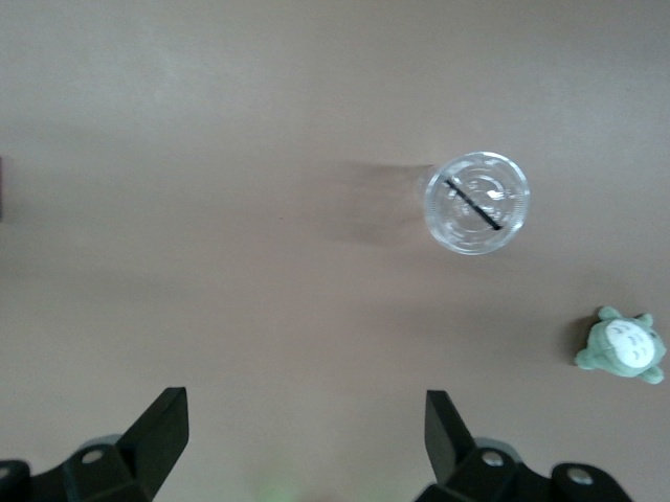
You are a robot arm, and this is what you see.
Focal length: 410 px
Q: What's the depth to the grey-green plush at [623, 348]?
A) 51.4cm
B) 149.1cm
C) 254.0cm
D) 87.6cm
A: A
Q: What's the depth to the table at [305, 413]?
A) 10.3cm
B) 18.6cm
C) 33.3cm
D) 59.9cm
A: D
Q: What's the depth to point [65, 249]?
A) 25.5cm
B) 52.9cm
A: B
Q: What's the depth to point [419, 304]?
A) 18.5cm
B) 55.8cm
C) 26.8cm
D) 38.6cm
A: B
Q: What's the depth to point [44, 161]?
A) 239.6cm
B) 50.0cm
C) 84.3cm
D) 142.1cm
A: B
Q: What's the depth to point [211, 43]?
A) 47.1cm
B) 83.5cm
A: A
